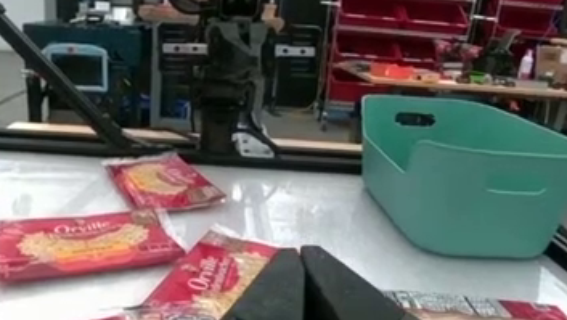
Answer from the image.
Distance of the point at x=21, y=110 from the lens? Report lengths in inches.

144.4 in

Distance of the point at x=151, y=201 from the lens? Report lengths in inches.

22.4 in

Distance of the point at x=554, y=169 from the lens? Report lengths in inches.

20.1 in

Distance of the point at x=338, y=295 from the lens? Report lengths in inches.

3.2 in

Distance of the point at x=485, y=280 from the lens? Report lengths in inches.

19.8 in

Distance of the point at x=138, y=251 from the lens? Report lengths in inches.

17.8 in

